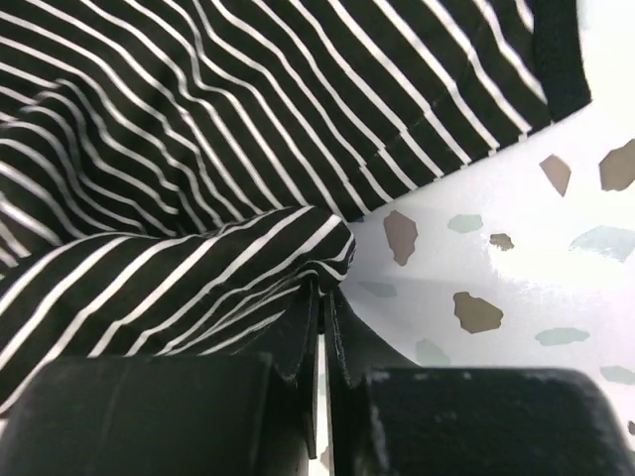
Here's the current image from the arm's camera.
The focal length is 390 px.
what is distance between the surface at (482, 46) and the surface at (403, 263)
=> About 0.077 m.
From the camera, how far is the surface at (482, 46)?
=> About 0.119 m.
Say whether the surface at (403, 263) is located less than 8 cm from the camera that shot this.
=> No.
